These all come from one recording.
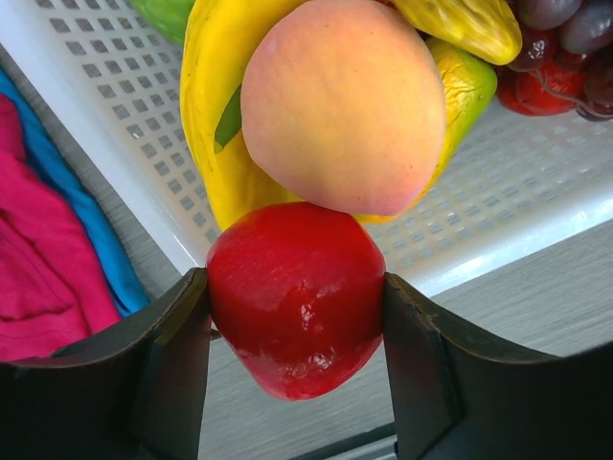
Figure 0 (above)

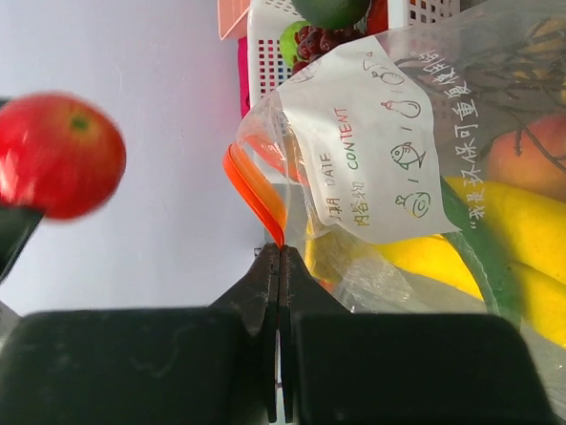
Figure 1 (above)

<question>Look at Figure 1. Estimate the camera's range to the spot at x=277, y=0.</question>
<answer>53.3 cm</answer>
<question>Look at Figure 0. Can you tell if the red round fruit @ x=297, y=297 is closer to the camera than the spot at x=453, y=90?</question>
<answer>Yes</answer>
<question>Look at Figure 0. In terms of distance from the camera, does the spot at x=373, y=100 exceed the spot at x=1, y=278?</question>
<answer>No</answer>
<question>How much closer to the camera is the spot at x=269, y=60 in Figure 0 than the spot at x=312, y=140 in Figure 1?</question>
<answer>2.5 cm</answer>
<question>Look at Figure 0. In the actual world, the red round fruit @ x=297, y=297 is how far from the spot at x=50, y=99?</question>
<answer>13.7 cm</answer>
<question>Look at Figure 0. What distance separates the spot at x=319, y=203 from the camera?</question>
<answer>13.7 cm</answer>
